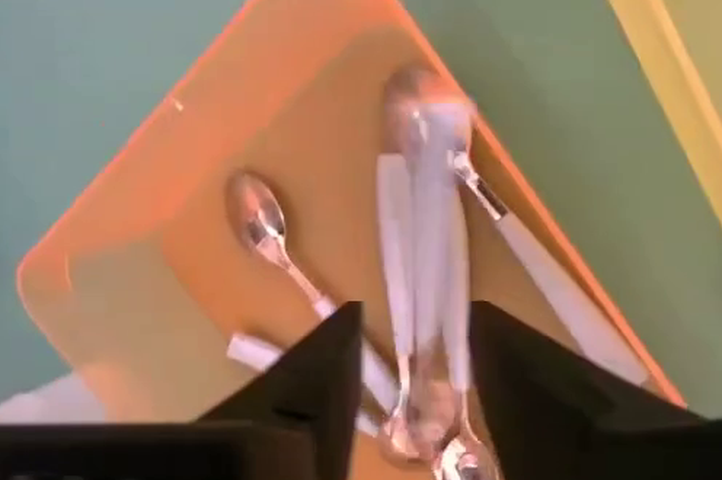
[request] Considering only vertical motion in the image, which direction moves the gripper away from the handle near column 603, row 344?
(1) down
(2) up
[reply] 2
[request] gripper needs to line up with the handle — move left or right?
(1) left
(2) right
[reply] 2
